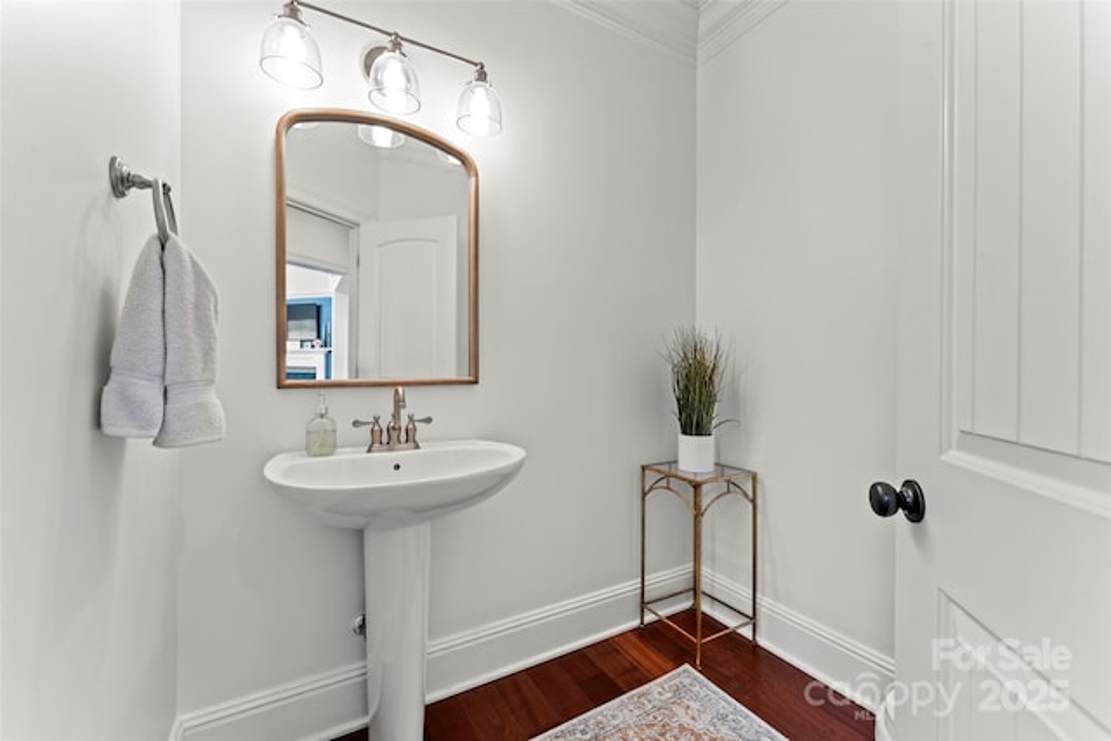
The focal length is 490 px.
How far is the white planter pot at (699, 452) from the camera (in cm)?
182.7
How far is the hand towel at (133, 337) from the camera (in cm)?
76.8
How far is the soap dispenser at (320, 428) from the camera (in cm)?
134.1
